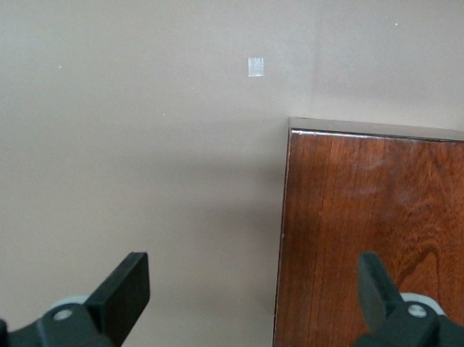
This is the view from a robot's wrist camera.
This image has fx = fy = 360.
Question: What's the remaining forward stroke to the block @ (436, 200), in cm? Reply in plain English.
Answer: For the fingertips to be even with the block @ (436, 200), the arm must advance 20.2 centimetres.

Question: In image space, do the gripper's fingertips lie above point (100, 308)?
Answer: Yes.

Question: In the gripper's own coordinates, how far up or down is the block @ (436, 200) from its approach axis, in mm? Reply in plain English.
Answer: In the gripper's frame, the vertical correction needed to align with the block @ (436, 200) is 27 millimetres down.

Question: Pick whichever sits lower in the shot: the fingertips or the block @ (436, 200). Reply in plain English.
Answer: In the shot, the fingertips appear lower than the block @ (436, 200).

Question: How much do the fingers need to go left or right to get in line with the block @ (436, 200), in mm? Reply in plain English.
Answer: The left/right displacement of the block @ (436, 200) relative to the tool tip is 175 millimetres right.

